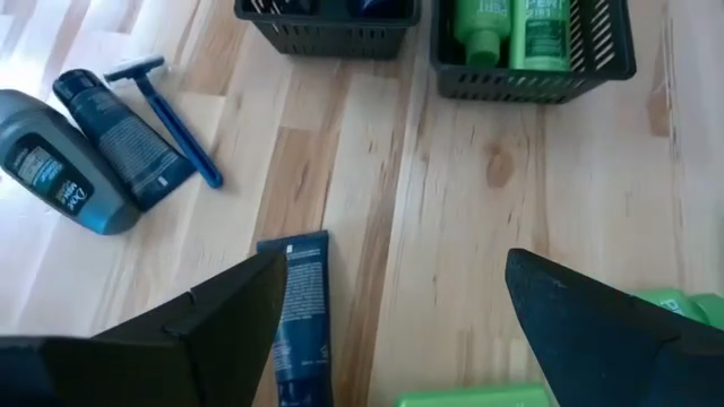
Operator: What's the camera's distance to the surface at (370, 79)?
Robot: around 265 millimeters
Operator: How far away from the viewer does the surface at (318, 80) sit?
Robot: around 266 millimeters
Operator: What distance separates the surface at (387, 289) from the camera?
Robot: around 225 millimeters
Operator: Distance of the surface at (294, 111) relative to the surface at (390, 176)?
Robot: around 84 millimeters
